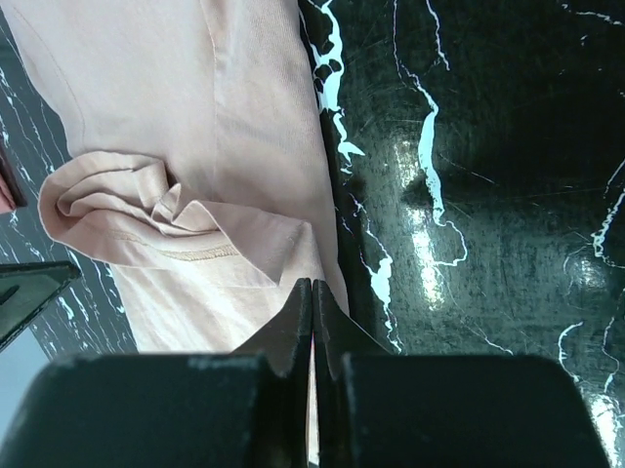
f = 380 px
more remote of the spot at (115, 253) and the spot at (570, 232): spot at (115, 253)
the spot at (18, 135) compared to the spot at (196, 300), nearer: spot at (196, 300)
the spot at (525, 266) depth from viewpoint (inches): 6.1
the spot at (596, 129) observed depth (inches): 4.9
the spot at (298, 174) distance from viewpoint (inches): 7.2
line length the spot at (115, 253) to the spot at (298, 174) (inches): 6.4
